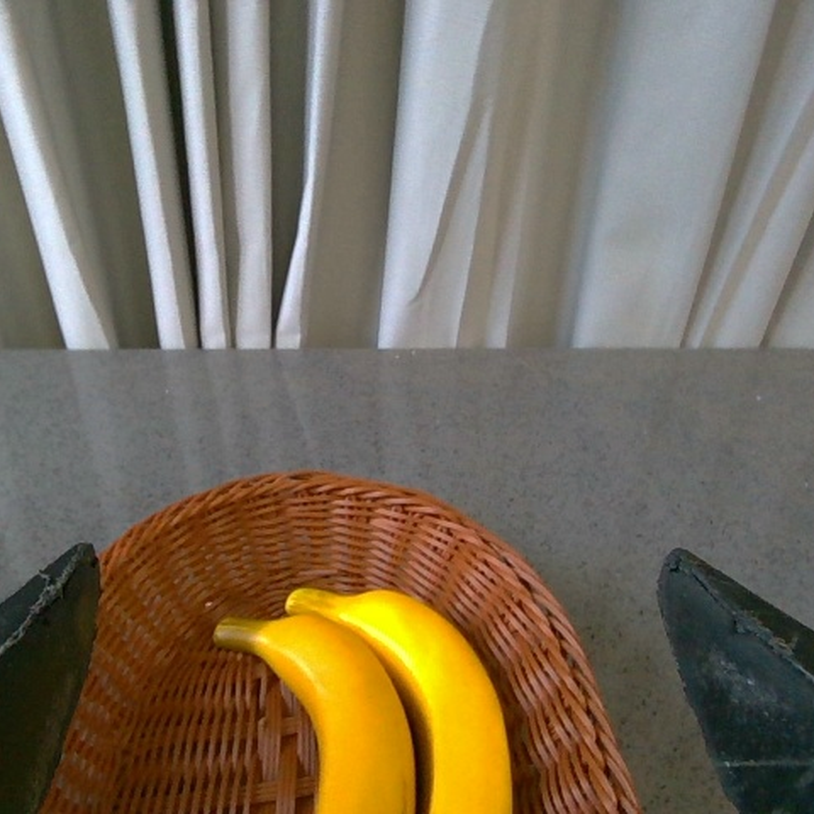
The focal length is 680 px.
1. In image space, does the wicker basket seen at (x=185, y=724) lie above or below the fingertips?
below
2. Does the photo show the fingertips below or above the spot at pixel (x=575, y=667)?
above
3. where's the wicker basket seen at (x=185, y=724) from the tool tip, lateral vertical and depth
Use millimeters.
74 left, 219 down and 127 forward
